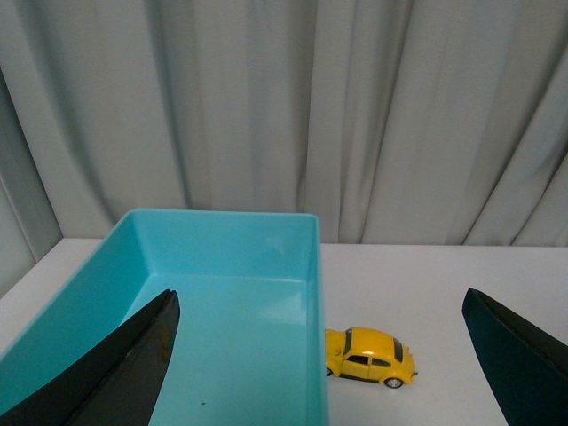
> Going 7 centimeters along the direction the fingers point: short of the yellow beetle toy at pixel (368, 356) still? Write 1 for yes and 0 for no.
1
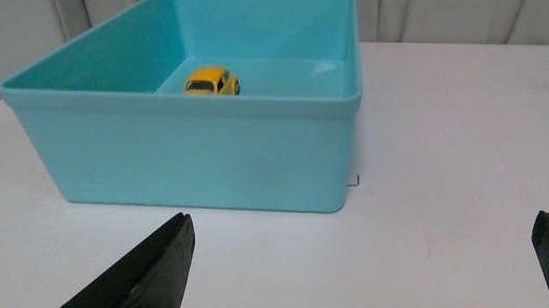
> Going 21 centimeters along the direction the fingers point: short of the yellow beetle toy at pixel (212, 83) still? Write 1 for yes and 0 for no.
1
